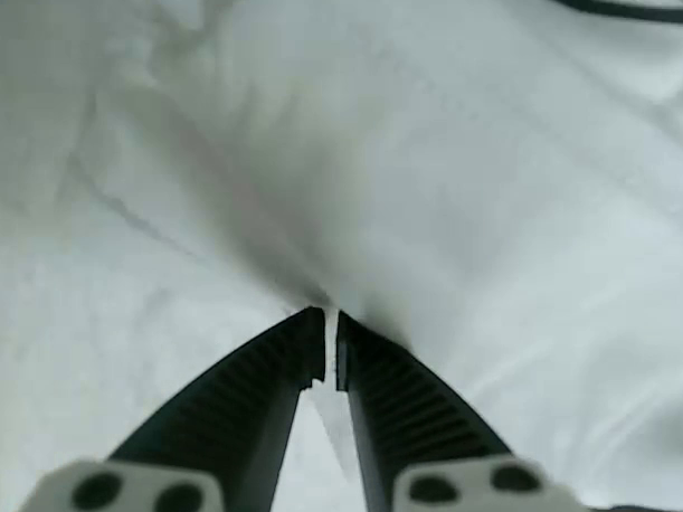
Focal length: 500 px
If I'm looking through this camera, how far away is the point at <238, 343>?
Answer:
Roughly 14.8 cm
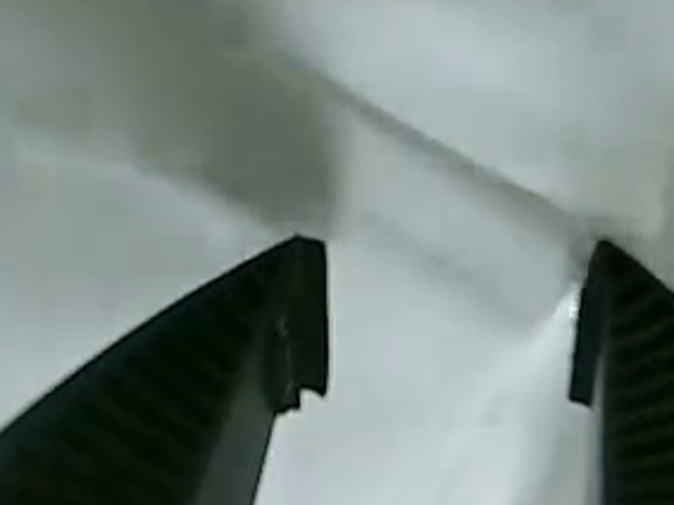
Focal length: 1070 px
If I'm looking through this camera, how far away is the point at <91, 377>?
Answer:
Roughly 10.8 cm
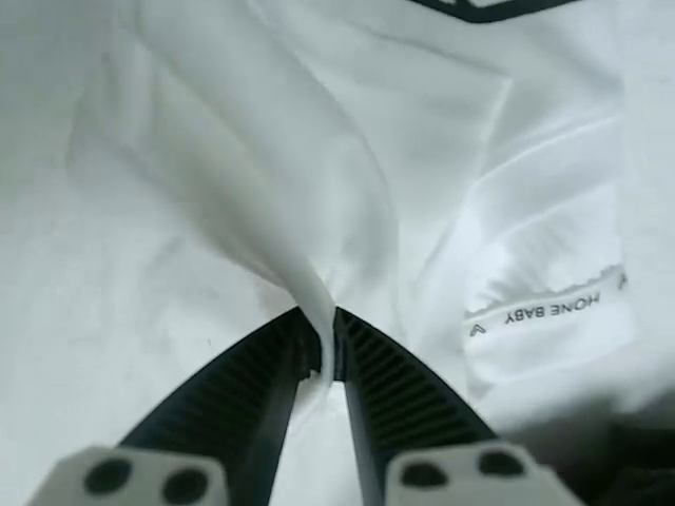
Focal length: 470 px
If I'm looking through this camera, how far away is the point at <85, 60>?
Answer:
Roughly 13.1 cm
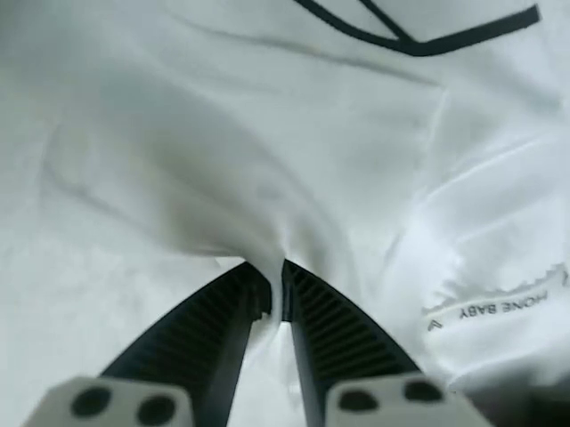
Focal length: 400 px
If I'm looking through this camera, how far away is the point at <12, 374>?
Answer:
Roughly 15.4 cm
